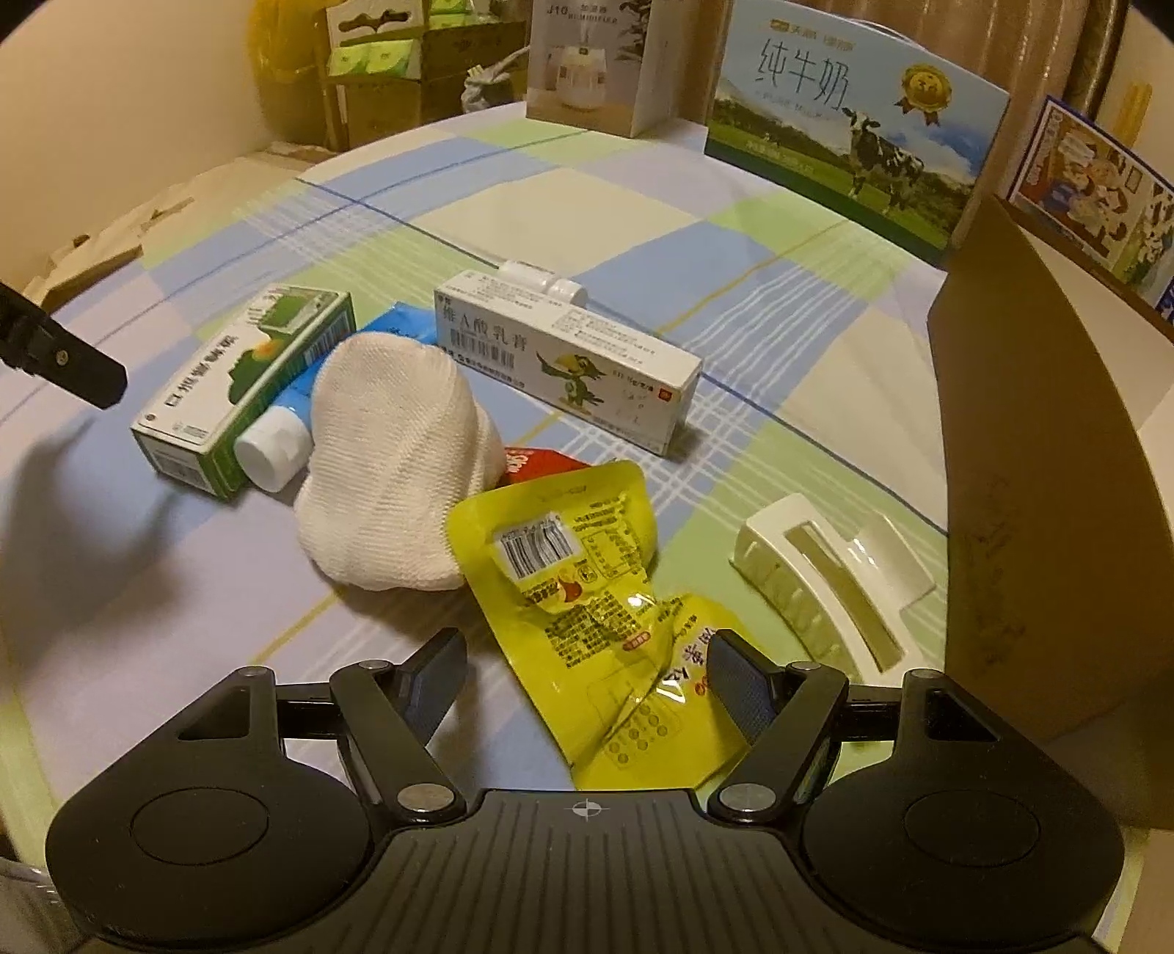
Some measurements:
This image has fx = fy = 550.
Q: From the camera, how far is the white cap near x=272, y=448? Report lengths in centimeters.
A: Close to 18.2 cm.
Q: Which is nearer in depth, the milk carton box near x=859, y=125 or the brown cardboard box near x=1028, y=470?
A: The brown cardboard box, it seems.
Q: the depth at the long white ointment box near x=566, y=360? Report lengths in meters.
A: 0.221 m, roughly.
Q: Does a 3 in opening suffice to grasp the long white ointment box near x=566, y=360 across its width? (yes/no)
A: yes
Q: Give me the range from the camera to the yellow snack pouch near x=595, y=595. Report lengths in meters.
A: It's roughly 0.158 m from the lens.
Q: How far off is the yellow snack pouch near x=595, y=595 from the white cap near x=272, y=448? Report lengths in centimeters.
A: Approximately 13.1 cm.
